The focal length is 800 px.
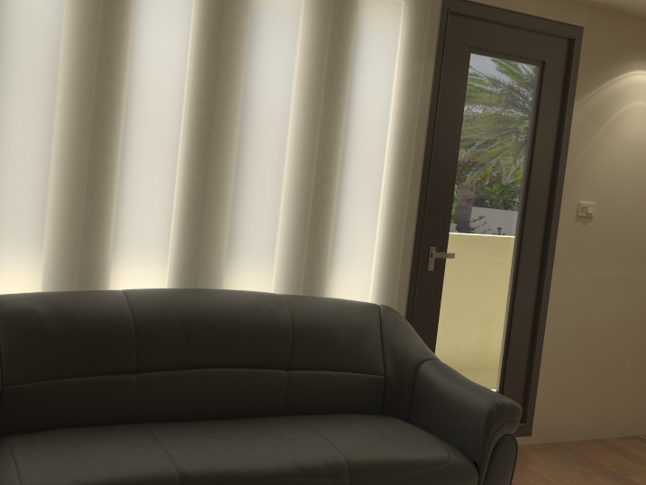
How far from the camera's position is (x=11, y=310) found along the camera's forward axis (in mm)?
3047

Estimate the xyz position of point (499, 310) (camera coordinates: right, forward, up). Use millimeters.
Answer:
(1021, 4679, -392)

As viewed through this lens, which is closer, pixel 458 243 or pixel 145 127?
pixel 145 127

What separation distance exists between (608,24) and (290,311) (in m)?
2.66

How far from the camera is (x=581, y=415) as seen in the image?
502 centimetres

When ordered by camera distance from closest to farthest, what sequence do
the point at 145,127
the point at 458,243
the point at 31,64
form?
the point at 31,64, the point at 145,127, the point at 458,243

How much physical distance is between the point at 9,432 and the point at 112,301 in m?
0.62

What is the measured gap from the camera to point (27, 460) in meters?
2.64

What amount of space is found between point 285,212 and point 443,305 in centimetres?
116

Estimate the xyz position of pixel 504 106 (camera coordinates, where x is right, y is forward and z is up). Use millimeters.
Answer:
(1020, 4495, 762)

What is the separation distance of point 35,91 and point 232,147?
0.90 meters

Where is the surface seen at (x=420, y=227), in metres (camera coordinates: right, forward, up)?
(0.52, 4.27, 0.08)

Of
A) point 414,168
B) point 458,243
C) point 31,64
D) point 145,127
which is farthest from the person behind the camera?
point 458,243

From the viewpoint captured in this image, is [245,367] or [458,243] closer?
[245,367]

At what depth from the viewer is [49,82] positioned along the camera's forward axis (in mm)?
3272

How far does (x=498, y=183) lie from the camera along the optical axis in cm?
455

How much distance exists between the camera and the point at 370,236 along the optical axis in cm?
411

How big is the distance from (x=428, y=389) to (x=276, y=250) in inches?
38.1

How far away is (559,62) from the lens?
4.60 m

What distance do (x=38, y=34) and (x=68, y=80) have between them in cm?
22

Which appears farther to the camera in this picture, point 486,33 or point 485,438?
point 486,33

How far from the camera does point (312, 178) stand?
391 centimetres

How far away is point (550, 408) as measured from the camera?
16.1 feet
